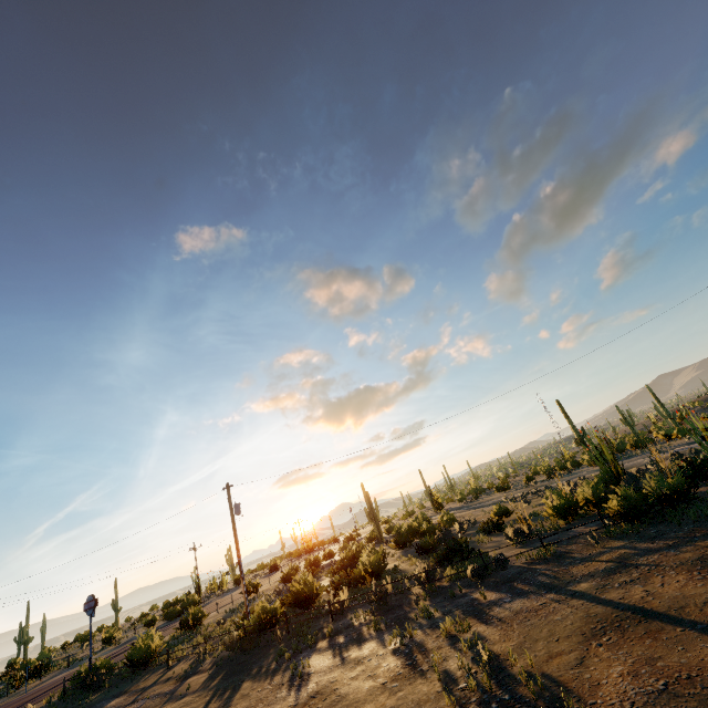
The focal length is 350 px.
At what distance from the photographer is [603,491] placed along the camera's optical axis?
2028 centimetres

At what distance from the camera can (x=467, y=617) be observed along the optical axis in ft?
38.3

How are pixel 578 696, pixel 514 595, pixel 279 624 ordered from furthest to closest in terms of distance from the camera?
pixel 279 624 > pixel 514 595 > pixel 578 696

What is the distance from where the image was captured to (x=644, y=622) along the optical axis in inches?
305

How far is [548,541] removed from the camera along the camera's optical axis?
17.8 meters

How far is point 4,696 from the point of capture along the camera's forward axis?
1168 inches

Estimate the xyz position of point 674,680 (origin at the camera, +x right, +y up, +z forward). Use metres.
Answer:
(5.16, -5.27, 5.71)

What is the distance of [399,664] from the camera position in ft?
32.5

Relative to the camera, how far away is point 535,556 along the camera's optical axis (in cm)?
1538

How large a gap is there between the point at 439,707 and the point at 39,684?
140ft

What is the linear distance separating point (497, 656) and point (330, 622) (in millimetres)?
11570

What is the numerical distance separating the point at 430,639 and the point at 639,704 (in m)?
6.56

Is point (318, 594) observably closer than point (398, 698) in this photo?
No

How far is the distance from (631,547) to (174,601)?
78470 mm

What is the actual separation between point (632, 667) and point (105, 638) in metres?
55.4

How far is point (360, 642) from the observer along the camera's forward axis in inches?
513

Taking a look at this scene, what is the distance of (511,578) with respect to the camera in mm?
14211

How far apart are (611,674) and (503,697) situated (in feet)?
6.57

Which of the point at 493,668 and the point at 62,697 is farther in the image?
the point at 62,697

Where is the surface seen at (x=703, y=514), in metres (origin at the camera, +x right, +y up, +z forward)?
(13.25, -6.11, 13.44)

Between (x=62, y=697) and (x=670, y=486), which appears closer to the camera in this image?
(x=670, y=486)

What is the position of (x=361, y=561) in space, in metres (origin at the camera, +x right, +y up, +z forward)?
(0.46, -13.28, 22.66)

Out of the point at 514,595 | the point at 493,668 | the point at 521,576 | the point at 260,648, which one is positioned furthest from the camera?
the point at 260,648
